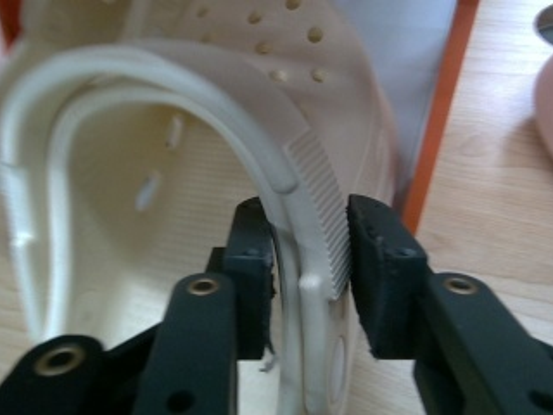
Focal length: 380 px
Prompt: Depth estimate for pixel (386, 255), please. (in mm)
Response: 73 mm

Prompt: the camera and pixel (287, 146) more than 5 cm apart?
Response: Yes

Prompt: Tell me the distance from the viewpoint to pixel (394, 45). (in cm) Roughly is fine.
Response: 23 cm

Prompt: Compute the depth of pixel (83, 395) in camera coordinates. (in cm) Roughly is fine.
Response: 5 cm

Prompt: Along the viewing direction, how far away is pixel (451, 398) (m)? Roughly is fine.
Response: 0.06 m

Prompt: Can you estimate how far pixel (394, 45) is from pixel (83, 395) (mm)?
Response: 239 mm

